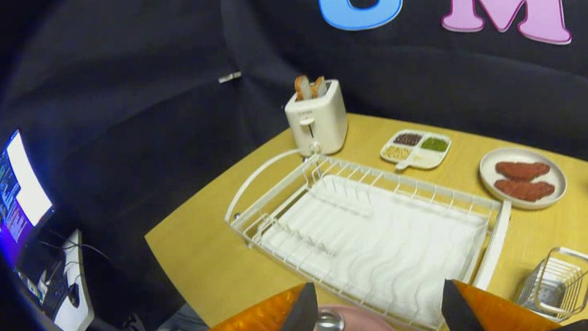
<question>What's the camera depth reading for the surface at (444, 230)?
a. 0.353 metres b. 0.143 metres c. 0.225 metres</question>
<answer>a</answer>
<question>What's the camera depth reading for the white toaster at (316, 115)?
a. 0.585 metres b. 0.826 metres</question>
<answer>a</answer>
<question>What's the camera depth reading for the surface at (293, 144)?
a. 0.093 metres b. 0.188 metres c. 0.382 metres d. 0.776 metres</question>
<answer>d</answer>
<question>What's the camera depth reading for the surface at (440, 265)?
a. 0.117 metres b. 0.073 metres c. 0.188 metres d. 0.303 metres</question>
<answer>d</answer>
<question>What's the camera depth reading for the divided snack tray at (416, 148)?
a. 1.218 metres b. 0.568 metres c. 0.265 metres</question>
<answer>b</answer>
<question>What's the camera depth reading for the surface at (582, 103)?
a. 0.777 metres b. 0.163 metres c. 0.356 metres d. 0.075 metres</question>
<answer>c</answer>
